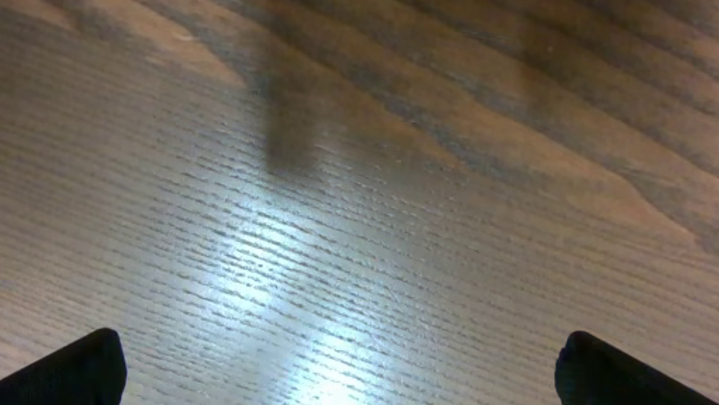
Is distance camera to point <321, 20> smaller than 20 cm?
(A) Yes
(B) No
(A) Yes

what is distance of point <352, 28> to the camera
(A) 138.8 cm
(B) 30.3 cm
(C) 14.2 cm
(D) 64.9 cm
(C) 14.2 cm

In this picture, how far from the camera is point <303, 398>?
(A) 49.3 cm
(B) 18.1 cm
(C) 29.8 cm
(B) 18.1 cm

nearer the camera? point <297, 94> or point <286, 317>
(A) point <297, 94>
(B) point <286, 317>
(A) point <297, 94>

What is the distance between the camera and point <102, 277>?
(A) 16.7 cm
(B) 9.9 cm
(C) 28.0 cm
(A) 16.7 cm

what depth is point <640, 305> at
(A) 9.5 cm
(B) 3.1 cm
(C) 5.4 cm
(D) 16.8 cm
(D) 16.8 cm

